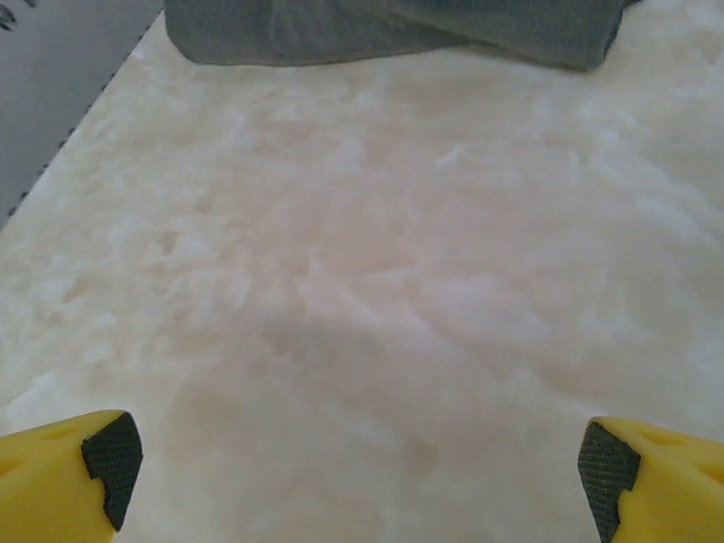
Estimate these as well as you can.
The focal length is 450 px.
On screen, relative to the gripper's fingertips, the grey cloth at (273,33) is higher.
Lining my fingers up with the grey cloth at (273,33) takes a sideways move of 1.8 inches left.
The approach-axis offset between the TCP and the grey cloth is 7.8 inches.
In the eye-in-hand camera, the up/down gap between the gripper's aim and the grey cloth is 3.3 inches up.
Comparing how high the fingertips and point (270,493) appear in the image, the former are higher.
